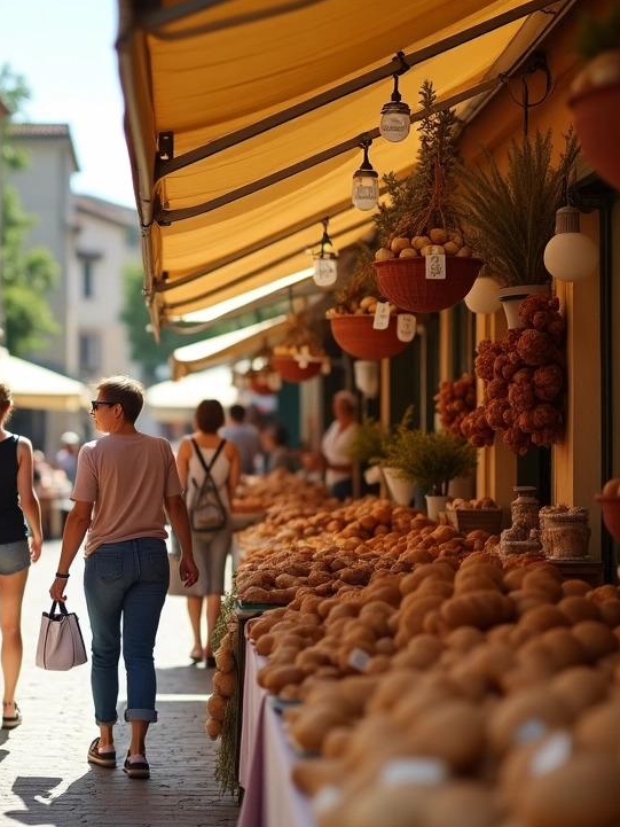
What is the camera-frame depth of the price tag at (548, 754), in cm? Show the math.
Edges: (530, 774), (569, 735)
True size across the view ≈ 9.9 cm
Size in pixels = sqrt((569 - 530)^2 + (774 - 735)^2) = 55 px
Focal length ≈ 1440 px
Depth = focal length * true size / size in pixels = 1440 * 9.9 / 55 = 259.2 cm
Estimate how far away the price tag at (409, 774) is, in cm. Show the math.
Edges: (380, 772), (448, 771)
True size across the view ≈ 13.3 cm
Size in pixels = sqrt((448 - 380)^2 + (772 - 771)^2) = 68 px
Depth = focal length * true size / size in pixels = 1440 * 13.3 / 68 = 281.6 cm
